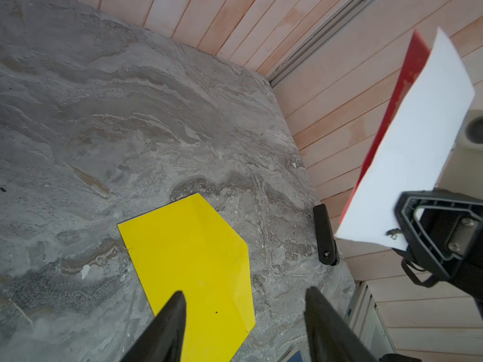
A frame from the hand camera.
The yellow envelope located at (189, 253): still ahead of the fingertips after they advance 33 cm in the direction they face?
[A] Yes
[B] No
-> [B]
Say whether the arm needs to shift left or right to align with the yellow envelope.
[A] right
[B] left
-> [B]
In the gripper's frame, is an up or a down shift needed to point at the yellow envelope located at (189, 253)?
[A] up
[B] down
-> [B]
